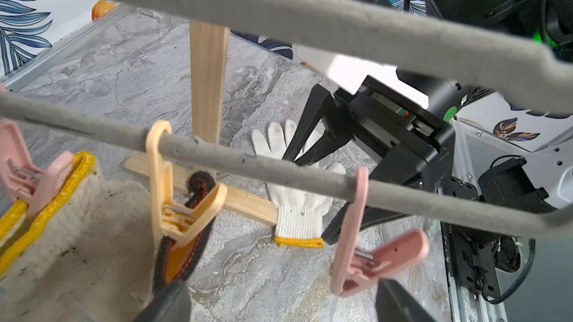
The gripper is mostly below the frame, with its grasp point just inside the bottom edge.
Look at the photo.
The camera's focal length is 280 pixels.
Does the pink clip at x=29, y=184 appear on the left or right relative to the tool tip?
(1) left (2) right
(1)
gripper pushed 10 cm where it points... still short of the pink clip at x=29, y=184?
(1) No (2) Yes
(1)
